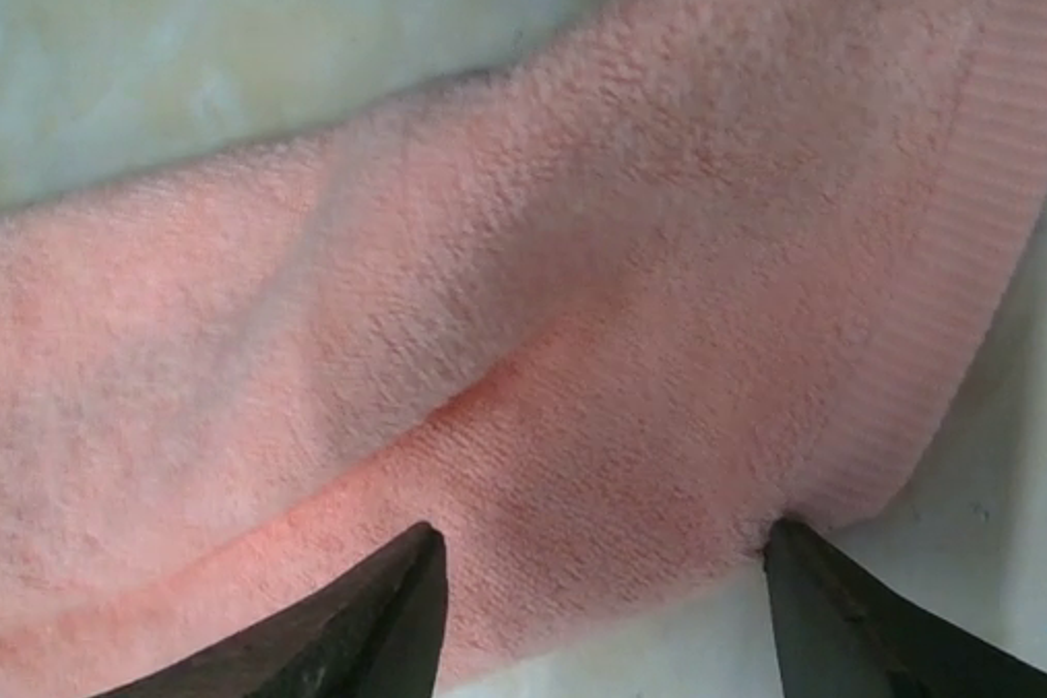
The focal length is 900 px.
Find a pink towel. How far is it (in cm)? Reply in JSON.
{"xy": [566, 314], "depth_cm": 15.5}
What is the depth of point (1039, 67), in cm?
12.1
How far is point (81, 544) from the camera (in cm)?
19.8
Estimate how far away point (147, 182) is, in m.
0.189
